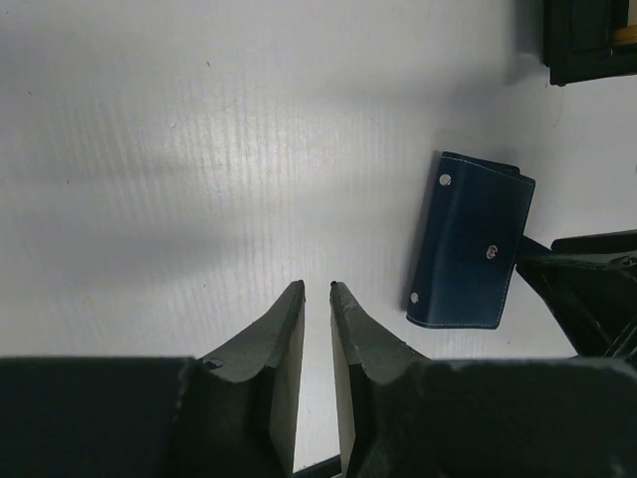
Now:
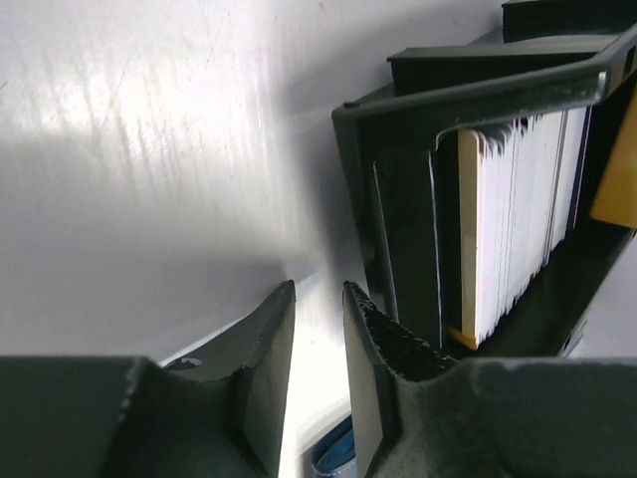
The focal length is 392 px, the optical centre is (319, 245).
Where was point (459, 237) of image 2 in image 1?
out of view
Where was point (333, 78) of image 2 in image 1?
out of view
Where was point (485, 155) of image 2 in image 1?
out of view
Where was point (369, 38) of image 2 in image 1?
out of view
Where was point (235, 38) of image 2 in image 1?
out of view
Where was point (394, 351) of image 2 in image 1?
on the gripper
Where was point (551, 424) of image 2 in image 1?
on the gripper
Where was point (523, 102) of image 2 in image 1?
out of view
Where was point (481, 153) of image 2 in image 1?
out of view
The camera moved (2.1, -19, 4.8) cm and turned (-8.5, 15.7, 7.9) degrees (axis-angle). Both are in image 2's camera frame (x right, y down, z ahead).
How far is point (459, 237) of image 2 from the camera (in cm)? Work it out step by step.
Match in image 1: out of view, so can't triangulate
Depth by eye ≈ 12.8 cm
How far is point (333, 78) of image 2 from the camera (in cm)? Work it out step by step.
Match in image 1: out of view, so can't triangulate
Depth by eye ≈ 13.5 cm
